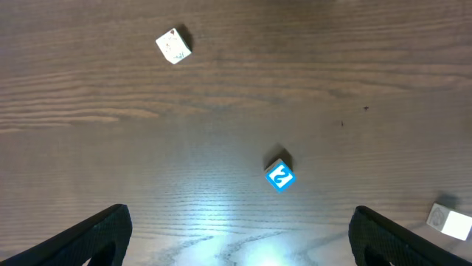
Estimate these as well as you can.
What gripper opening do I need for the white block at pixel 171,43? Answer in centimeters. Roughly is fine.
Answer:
3 cm
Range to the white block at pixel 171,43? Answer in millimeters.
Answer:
308 mm
